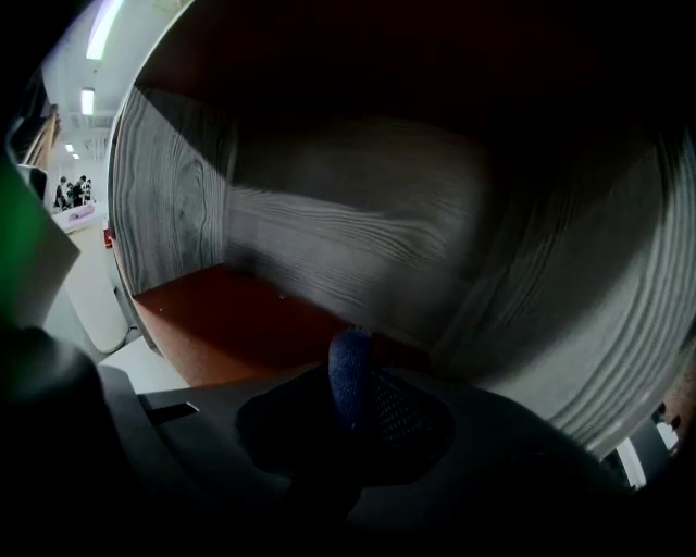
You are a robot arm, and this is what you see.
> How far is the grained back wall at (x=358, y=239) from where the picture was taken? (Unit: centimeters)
14.5 centimeters
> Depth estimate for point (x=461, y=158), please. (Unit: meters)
0.097 meters
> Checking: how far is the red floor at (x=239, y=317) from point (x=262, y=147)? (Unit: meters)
0.185 meters
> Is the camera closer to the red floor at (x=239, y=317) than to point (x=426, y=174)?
nope
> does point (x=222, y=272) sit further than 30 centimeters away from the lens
nope
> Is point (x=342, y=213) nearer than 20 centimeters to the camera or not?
yep
